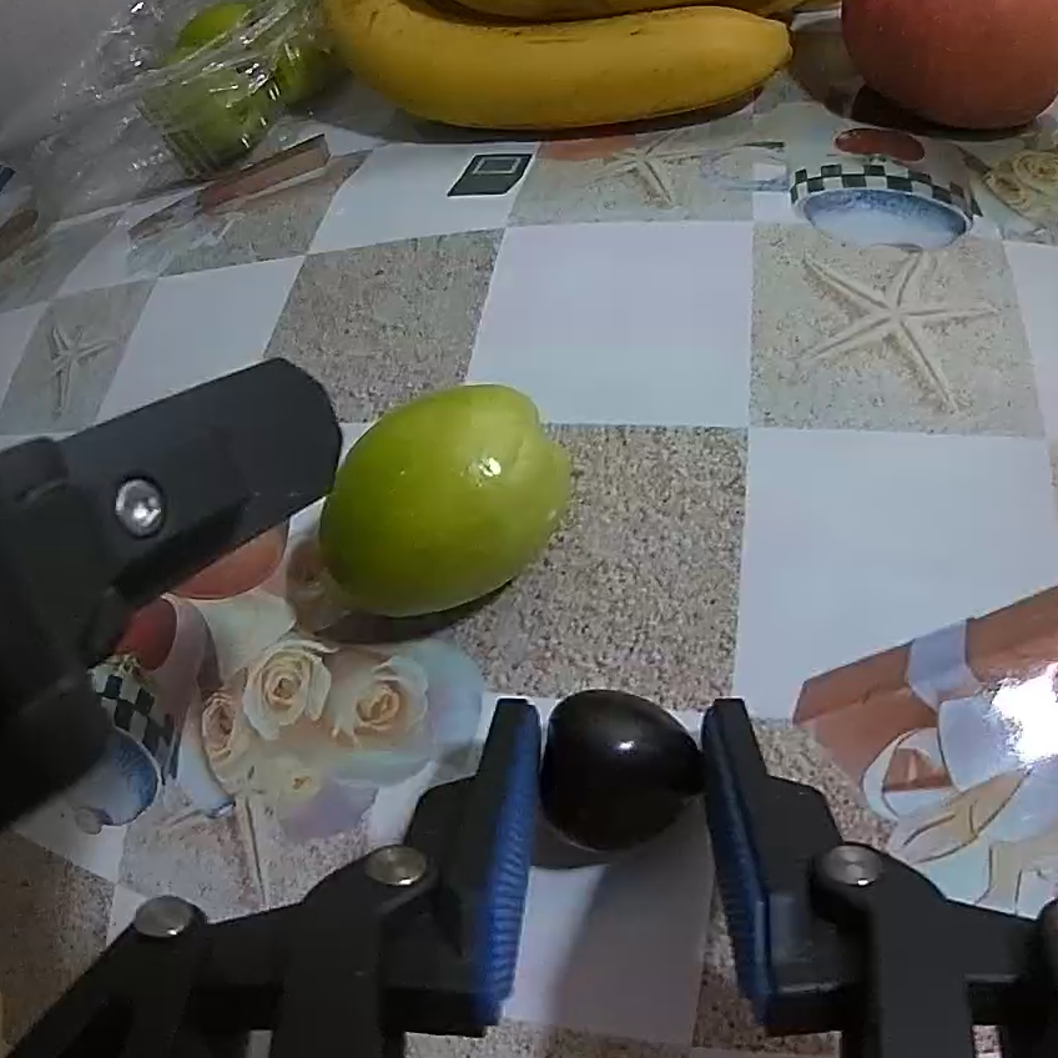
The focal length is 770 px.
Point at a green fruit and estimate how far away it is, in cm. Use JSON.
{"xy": [452, 493], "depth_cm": 12.9}
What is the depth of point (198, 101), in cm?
23.0
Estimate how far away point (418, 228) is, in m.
0.21
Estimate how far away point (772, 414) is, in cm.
16.1
